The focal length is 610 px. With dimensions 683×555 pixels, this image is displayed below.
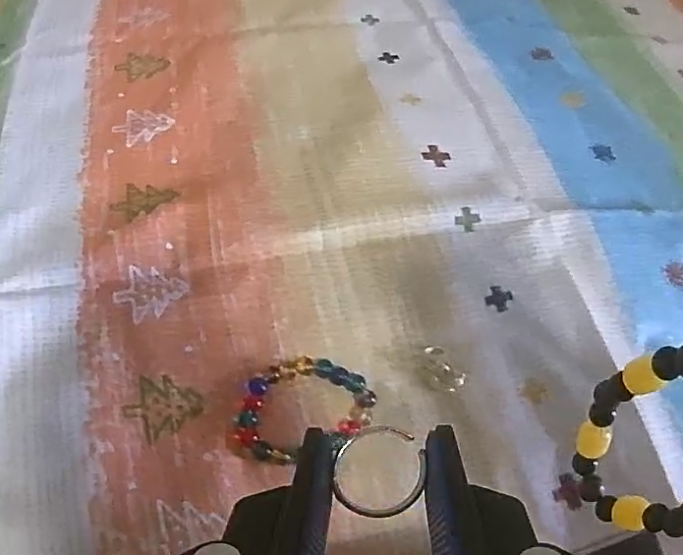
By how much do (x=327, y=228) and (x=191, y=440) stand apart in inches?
5.77

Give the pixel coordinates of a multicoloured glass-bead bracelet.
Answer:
(298, 411)

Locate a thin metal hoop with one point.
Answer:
(378, 476)

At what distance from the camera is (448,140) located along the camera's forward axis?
40.5cm

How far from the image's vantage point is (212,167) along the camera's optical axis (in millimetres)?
374

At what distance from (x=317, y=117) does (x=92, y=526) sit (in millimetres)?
294

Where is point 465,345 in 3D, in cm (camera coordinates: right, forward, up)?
(6.7, 31.9, -3.6)

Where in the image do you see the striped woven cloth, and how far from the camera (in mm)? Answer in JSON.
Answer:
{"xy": [562, 165], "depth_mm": 407}

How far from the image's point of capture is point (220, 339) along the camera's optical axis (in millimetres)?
310

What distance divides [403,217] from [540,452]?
15.9 centimetres

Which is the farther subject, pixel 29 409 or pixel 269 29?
pixel 269 29

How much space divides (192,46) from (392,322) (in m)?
0.278

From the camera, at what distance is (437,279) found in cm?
34.1

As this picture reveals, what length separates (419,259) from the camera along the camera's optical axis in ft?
1.140

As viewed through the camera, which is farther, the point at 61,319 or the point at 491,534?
the point at 61,319

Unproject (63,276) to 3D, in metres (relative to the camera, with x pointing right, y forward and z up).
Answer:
(-0.158, 0.317, 0.002)

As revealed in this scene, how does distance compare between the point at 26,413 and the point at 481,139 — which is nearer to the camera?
the point at 26,413

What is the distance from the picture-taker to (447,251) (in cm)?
35.2

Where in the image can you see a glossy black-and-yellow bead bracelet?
(660, 435)

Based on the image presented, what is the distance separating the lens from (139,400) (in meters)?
0.284

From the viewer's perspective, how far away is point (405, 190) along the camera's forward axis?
0.374 metres
